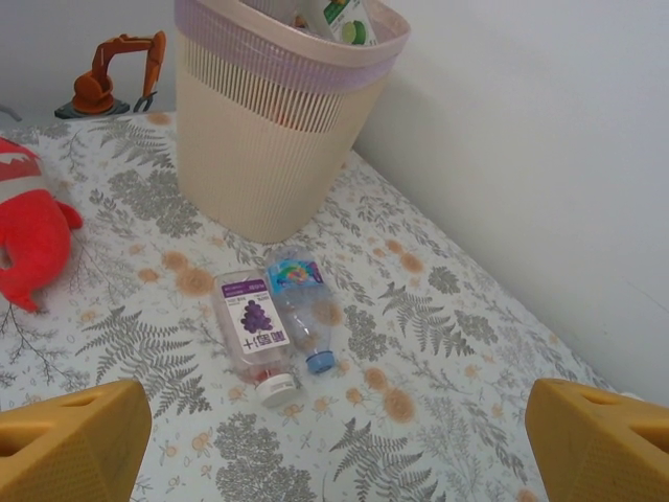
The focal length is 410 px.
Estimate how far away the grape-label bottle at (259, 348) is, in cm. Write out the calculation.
Real span ≈ 16.0 cm
Edges: (229, 273), (281, 403)
Span in the image = √((281 - 229)² + (403 - 273)²) = 140 px
Depth = focal length · real span / span in the image = 410 · 16.0 / 140 = 46.9 cm
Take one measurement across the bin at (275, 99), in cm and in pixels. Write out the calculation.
Real span ≈ 24.2 cm
Edges: (177, 121), (364, 121)
Span in the image = 364 - 177 = 187 px
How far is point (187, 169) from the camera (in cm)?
57.3
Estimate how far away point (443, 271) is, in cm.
69.0
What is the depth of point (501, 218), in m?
0.735
